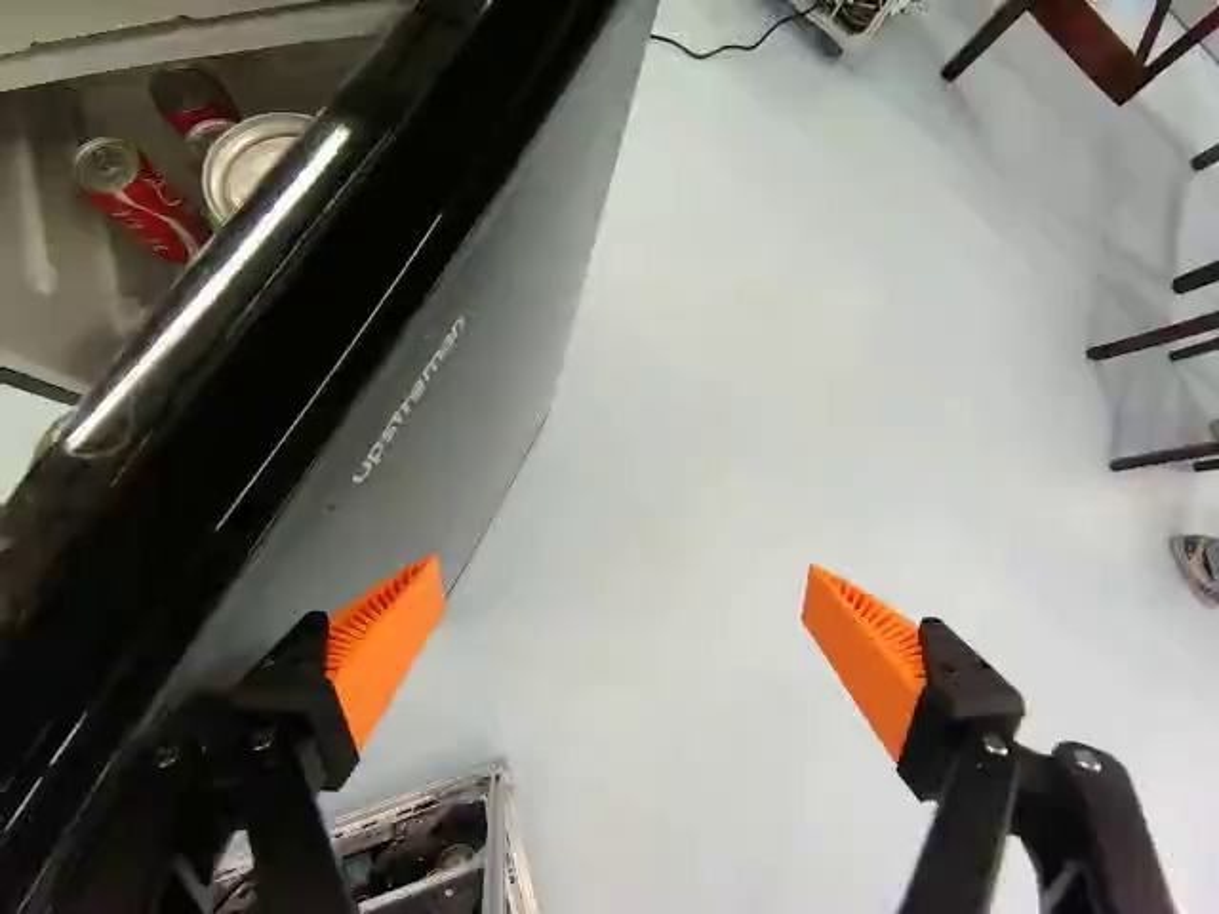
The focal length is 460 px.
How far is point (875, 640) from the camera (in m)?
0.134
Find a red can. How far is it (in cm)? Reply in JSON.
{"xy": [145, 200], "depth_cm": 37.2}
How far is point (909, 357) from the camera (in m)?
1.182
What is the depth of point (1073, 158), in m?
1.480
